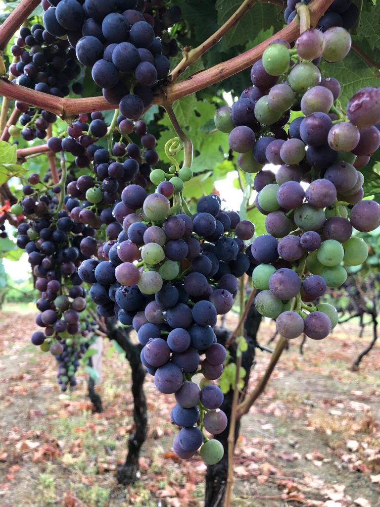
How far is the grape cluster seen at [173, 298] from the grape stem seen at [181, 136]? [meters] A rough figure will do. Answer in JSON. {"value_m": 0.11}
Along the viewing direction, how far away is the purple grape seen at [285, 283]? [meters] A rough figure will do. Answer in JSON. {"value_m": 0.27}
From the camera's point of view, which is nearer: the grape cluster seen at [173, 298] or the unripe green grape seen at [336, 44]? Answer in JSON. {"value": "unripe green grape"}
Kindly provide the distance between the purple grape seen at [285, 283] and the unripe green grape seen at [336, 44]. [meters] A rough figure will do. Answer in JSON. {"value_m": 0.11}
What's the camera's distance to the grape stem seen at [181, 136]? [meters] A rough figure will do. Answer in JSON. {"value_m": 0.37}
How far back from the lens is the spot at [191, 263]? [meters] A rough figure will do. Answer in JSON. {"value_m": 0.34}
